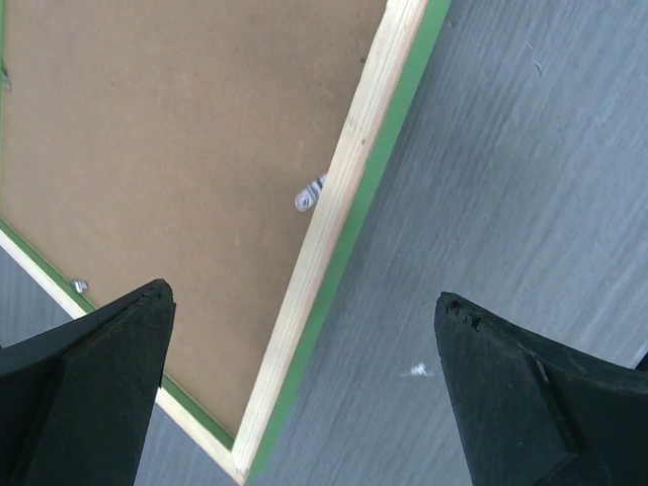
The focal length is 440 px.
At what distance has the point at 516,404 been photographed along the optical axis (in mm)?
92

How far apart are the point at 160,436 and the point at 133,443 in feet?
1.051

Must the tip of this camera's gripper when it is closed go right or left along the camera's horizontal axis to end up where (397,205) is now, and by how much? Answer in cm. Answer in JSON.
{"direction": "right", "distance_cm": 5.1}

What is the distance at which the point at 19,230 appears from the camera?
1.125 ft

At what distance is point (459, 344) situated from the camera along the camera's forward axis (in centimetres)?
12.6

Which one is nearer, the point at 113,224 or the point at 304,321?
the point at 304,321

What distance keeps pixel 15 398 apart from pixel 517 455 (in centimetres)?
9.5

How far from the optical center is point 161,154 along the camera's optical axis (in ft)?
0.753

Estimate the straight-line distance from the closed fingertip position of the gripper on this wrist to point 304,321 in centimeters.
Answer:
1.7

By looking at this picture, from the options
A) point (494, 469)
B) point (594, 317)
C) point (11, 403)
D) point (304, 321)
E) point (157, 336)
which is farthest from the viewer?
point (594, 317)

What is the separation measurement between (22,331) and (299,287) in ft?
1.306

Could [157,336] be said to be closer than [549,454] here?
No

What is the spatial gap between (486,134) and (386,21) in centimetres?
12.8

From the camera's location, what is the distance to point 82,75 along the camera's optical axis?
0.860 feet

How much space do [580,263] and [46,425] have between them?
253 millimetres

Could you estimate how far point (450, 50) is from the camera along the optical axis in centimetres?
23.6

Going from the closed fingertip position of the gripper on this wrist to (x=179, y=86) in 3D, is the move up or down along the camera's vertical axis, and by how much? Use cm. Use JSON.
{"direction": "up", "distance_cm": 9.6}

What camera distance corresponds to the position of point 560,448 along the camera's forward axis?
7.6 cm

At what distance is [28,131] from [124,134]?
0.398 feet

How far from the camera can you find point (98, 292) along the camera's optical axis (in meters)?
0.288

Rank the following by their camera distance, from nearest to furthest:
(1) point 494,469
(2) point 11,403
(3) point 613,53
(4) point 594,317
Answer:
(2) point 11,403 < (1) point 494,469 < (3) point 613,53 < (4) point 594,317

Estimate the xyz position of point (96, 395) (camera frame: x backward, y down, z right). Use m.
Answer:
(-0.094, 0.034, -0.050)

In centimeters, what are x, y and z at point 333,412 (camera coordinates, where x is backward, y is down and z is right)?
(-32.2, 12.5, 0.7)

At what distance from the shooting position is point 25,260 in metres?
0.330

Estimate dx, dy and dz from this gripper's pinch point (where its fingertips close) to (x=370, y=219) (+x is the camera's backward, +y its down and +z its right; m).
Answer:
(-0.126, -0.034, 0.035)

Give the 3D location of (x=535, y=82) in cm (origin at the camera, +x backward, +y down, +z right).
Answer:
(-22.7, -8.3, 10.9)

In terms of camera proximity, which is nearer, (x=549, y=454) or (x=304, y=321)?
(x=549, y=454)
